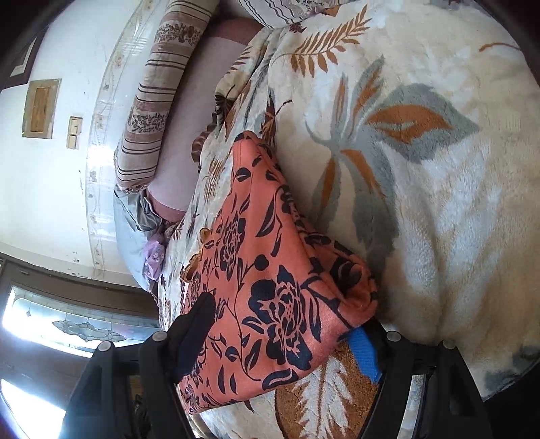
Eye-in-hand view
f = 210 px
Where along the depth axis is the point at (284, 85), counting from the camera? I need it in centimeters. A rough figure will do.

I'd estimate 22 cm.

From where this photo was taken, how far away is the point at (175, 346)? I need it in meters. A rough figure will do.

Roughly 0.07 m from the viewpoint.

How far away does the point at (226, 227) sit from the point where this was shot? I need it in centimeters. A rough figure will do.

That's 25 cm.

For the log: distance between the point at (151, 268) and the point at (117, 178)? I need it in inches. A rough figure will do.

The distance is about 16 in.

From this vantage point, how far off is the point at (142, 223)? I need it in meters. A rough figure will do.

Roughly 0.73 m from the viewpoint.

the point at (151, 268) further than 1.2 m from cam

No

